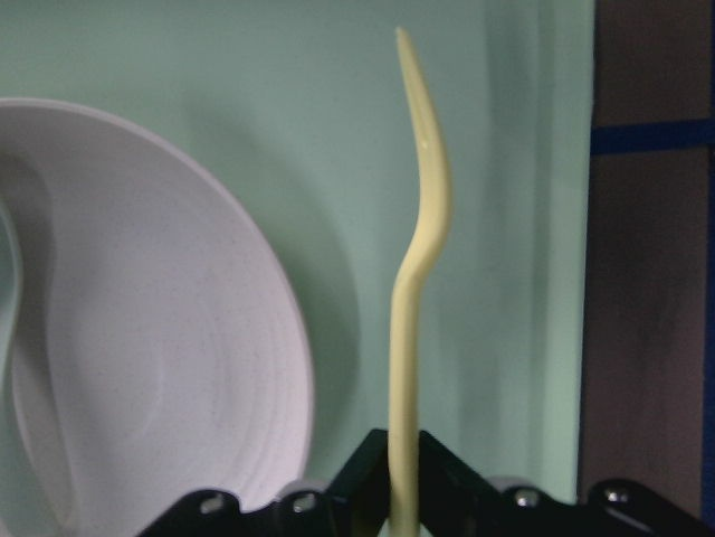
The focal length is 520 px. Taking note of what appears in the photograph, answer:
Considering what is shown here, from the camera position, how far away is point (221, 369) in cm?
19.6

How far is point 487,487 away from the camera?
0.112 m

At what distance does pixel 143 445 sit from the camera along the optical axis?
0.661 feet

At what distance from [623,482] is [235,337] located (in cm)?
13.5

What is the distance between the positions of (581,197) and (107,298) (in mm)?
177

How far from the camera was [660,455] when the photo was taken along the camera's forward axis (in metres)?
0.190

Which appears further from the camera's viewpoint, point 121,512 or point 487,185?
point 121,512

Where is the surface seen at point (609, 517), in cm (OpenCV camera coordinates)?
(5.0, 4.9, 10.2)

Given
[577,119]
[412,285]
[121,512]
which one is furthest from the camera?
[121,512]

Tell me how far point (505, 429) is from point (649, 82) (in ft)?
0.431

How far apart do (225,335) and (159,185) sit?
0.059 metres

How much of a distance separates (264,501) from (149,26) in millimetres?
177

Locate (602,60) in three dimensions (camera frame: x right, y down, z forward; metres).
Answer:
(0.083, -0.071, 0.176)

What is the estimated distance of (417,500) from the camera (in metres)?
0.131

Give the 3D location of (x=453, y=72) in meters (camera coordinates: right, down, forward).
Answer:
(0.033, -0.069, 0.180)

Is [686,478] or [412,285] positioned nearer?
[412,285]

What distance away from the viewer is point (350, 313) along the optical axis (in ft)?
0.631

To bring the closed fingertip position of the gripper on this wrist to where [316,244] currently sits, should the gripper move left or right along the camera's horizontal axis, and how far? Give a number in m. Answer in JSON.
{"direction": "left", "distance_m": 0.028}

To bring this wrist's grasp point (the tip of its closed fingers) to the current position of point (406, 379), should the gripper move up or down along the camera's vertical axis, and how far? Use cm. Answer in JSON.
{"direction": "up", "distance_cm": 2.9}

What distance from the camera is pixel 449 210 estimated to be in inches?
5.62

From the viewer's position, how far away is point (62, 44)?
7.44 inches

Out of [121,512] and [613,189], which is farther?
[121,512]

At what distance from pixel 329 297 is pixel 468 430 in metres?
0.072

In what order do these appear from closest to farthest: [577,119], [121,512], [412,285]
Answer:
[412,285] → [577,119] → [121,512]

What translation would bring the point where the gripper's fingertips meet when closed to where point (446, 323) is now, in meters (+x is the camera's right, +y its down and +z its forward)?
(0.020, -0.038, 0.029)

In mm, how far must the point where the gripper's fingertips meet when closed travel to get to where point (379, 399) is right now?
36

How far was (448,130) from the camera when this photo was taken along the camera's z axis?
183mm
